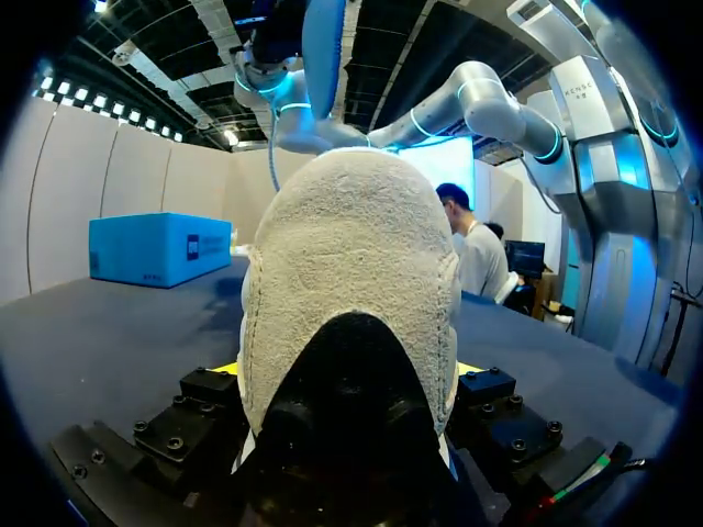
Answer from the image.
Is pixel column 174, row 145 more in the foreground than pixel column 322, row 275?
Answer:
nope
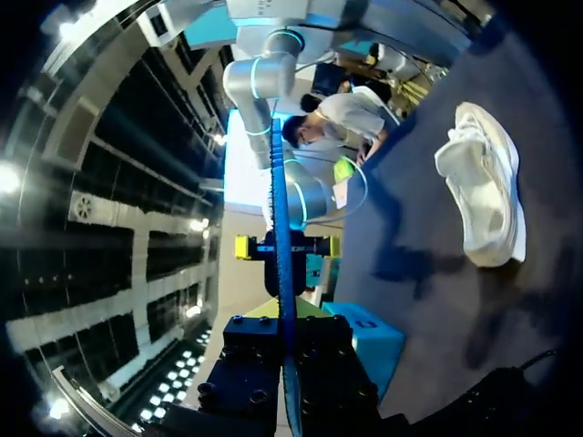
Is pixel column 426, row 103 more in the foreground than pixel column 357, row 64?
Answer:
yep
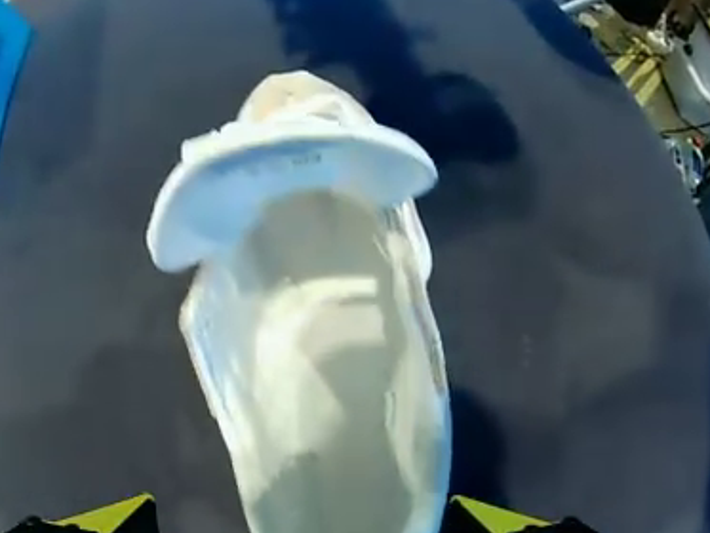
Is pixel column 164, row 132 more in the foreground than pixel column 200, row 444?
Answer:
nope
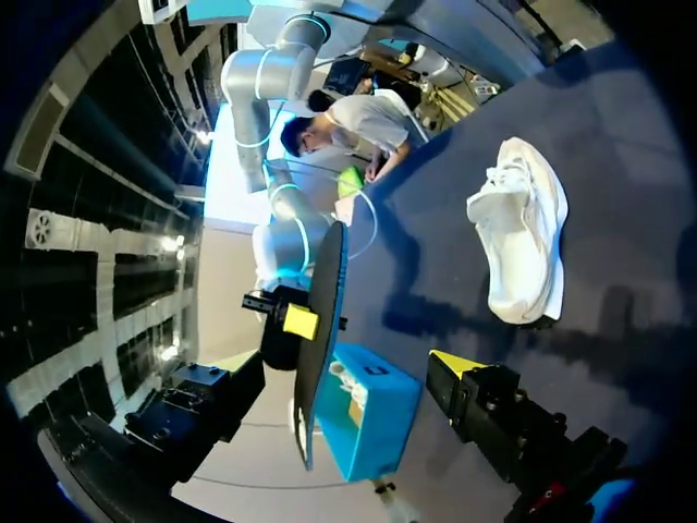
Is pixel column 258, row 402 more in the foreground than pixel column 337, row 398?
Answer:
nope
